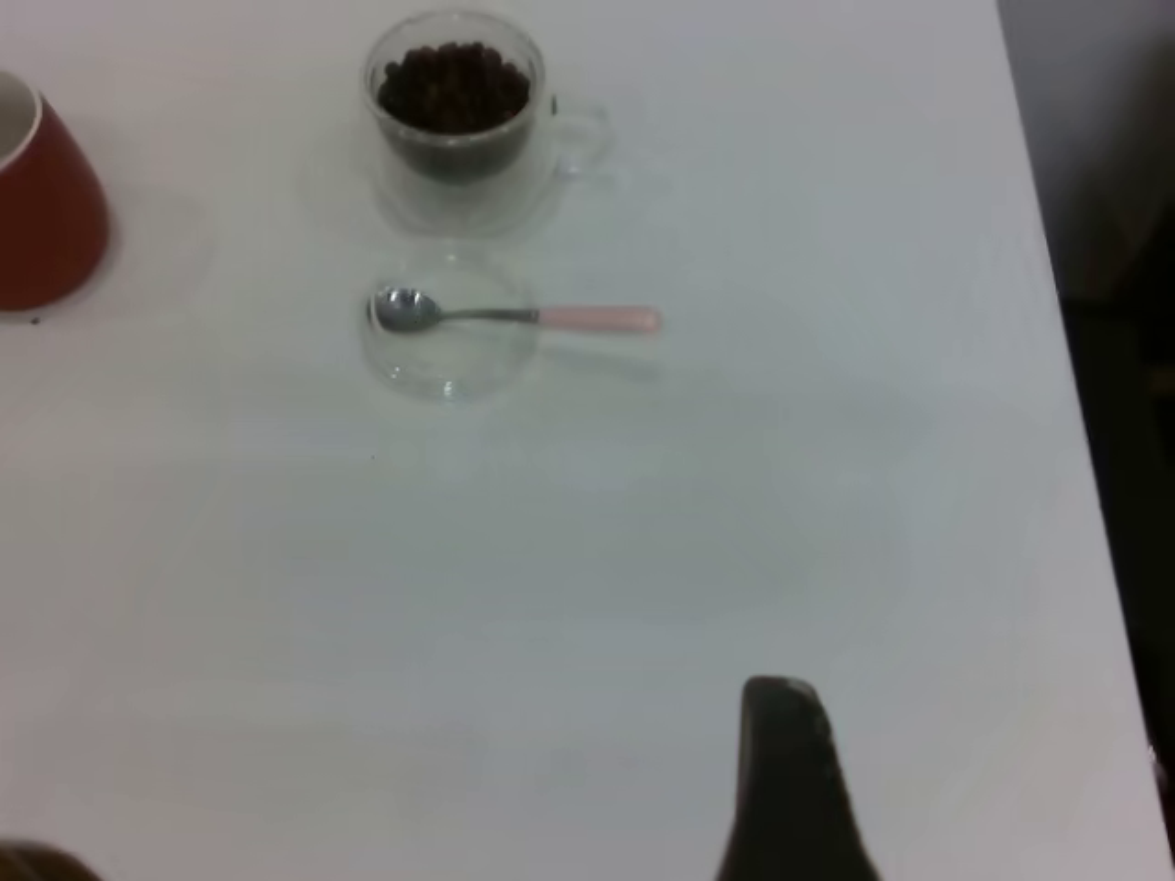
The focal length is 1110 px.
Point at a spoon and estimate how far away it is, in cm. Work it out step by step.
Pixel: (406, 311)
Endpoints: (372, 308), (656, 330)
Apparent span = √((656 - 372)² + (330 - 308)²) = 285 px
Real span ≈ 14.0 cm
Depth = focal length × real span / apparent span = 1110 × 14.0 / 285 = 54.5 cm
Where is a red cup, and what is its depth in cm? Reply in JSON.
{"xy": [55, 219], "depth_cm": 52.0}
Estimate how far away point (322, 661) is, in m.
0.467
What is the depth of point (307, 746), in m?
0.450
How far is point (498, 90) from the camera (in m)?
0.542
